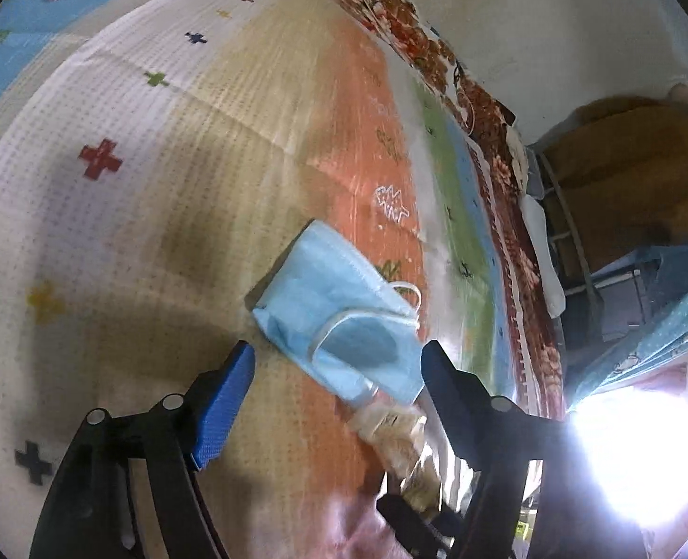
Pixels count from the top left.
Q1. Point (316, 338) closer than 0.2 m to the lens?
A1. Yep.

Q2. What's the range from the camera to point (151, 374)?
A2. 0.082 m.

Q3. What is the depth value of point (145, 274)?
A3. 0.089 m.

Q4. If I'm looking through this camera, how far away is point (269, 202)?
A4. 0.140 m.

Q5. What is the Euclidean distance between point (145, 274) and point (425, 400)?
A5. 0.200 m.

